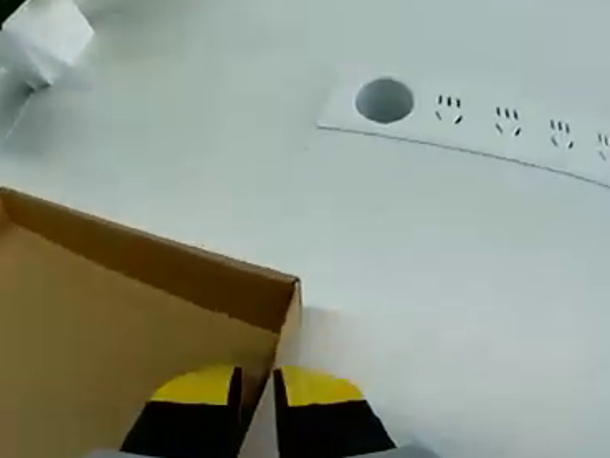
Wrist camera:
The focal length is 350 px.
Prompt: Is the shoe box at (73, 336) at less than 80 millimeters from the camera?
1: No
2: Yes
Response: 1: No

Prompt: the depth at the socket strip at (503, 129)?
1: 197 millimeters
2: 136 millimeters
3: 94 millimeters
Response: 1: 197 millimeters

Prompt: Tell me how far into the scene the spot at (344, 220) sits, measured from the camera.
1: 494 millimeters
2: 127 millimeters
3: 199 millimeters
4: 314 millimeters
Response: 3: 199 millimeters

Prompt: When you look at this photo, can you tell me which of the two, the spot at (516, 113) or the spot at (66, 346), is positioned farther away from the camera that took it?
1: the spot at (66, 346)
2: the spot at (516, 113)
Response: 2: the spot at (516, 113)

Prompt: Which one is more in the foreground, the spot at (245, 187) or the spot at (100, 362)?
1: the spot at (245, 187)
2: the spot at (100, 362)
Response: 2: the spot at (100, 362)

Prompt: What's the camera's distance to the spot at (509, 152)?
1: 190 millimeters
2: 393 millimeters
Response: 1: 190 millimeters

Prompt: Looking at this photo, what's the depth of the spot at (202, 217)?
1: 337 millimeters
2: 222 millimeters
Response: 2: 222 millimeters

